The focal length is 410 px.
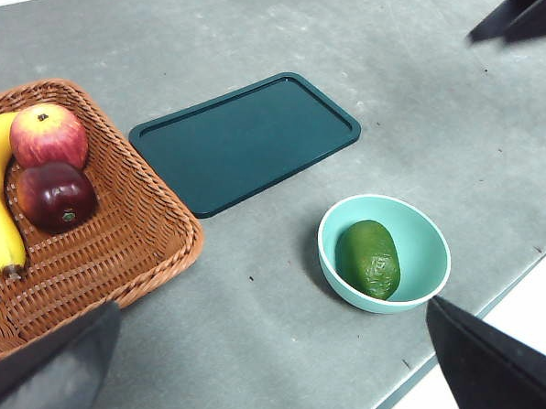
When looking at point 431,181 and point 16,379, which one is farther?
point 431,181

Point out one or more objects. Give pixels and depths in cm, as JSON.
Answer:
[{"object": "red apple", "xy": [49, 134], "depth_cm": 39.6}, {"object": "dark tray", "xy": [245, 141], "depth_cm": 51.5}, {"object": "dark purple fruit", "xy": [56, 195], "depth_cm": 36.8}]

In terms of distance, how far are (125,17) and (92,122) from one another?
12.81 inches

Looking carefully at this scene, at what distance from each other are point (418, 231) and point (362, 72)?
0.326 metres

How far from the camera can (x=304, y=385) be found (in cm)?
34.1

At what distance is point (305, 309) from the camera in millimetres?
386

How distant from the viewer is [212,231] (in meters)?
0.430

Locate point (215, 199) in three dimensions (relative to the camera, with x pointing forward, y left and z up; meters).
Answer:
(0.452, 0.062, 0.005)

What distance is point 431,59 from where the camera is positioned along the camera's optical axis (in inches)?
26.84

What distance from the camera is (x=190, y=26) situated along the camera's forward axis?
0.679 metres

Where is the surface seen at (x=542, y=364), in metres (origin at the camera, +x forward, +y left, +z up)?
(0.081, -0.053, -0.032)

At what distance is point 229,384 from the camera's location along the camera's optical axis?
33.6cm

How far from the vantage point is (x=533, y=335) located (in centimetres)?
39.2

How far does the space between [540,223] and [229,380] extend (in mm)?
390

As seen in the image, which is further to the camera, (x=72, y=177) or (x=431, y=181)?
(x=431, y=181)

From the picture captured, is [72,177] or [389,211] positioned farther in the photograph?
[389,211]

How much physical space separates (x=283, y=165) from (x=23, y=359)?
0.420 m

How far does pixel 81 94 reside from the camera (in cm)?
45.1
